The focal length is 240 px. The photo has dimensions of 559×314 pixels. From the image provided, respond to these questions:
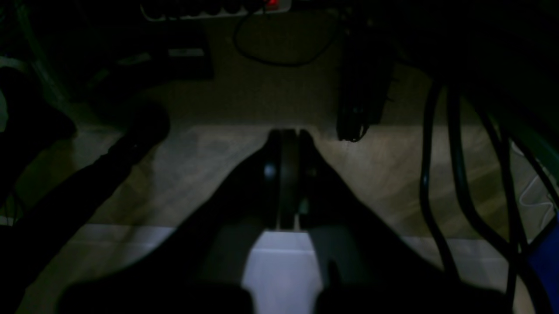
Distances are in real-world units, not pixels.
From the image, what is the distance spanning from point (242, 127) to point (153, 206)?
70.1cm

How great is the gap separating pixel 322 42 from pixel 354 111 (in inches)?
8.19

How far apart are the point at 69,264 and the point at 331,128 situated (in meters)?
1.469

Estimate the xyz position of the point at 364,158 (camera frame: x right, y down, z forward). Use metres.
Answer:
(0.291, -0.005, 0.866)

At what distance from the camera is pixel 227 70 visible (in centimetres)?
69.3

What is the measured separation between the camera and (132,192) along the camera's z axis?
1.112 m

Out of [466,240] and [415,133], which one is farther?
[466,240]

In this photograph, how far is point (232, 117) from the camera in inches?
31.32

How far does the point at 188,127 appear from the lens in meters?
0.838

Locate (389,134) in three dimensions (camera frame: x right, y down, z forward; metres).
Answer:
(0.351, -0.085, 0.792)

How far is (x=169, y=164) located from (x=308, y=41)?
71.7 cm

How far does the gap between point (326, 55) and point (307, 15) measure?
110 mm

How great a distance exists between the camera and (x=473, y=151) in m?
0.846

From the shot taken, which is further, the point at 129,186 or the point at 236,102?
the point at 129,186

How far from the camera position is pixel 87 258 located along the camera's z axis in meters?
1.206

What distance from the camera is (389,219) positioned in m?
1.083

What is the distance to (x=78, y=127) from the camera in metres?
0.878

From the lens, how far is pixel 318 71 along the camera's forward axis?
0.674 meters

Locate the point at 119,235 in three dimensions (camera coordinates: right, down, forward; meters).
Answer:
(-0.877, 0.404, 1.253)

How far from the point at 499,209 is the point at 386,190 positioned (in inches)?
20.62

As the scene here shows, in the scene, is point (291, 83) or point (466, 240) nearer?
point (291, 83)
